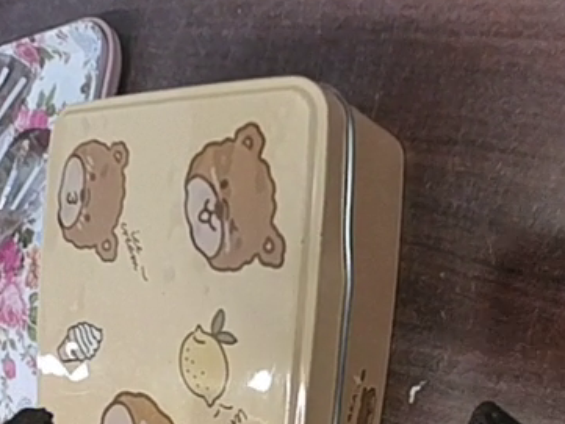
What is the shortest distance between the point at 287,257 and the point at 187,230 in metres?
0.034

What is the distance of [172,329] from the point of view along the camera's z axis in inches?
5.89

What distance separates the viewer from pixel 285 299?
5.15 inches

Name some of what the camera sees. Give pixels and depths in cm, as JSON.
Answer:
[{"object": "closed tin", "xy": [196, 304], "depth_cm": 14.6}]

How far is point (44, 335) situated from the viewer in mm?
181

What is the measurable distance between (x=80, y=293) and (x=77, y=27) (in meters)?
0.162

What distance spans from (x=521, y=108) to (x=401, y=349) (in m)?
0.089

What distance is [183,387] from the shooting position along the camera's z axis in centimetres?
14.6

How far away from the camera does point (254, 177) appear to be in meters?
0.138

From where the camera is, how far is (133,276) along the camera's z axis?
0.159 meters

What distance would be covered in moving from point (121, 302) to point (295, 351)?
6.3 centimetres

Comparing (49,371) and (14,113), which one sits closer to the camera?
(49,371)

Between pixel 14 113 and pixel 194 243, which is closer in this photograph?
pixel 194 243

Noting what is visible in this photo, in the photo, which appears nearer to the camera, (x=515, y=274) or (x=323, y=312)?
(x=323, y=312)

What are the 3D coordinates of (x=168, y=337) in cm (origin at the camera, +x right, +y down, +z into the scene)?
(-3.3, 3.7, 15.1)

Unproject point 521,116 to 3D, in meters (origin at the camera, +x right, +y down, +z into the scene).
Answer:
(0.079, -0.030, 0.161)

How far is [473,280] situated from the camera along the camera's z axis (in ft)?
0.539

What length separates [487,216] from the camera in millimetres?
164
